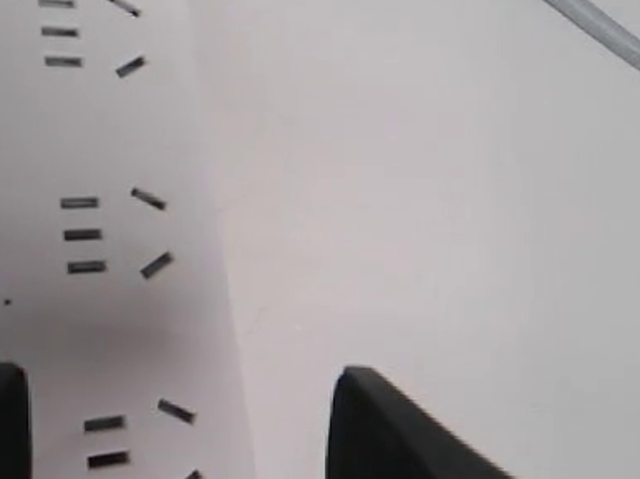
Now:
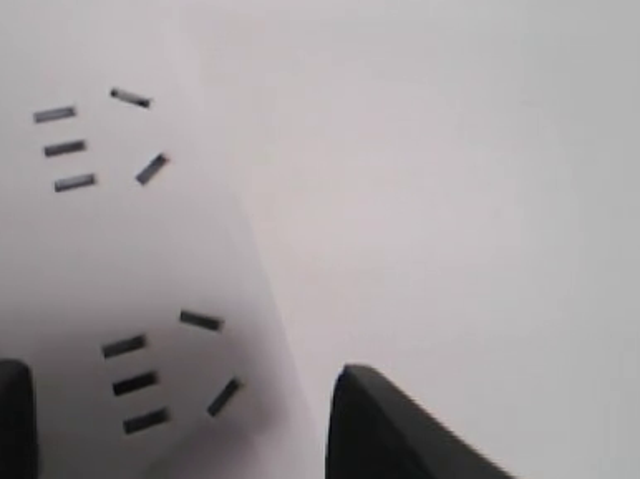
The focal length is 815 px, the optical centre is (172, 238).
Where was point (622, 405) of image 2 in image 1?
out of view
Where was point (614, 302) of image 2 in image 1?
out of view
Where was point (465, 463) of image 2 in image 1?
on the gripper
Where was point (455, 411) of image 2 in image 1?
out of view
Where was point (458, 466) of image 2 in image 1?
on the gripper
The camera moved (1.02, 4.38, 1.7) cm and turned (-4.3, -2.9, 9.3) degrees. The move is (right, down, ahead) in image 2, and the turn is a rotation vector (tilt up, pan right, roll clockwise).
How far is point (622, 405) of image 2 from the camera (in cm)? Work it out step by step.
In image 1: out of view, so can't triangulate
Depth ≈ 19.5 cm
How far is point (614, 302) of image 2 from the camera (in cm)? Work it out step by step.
In image 1: out of view, so can't triangulate
Depth ≈ 20.0 cm
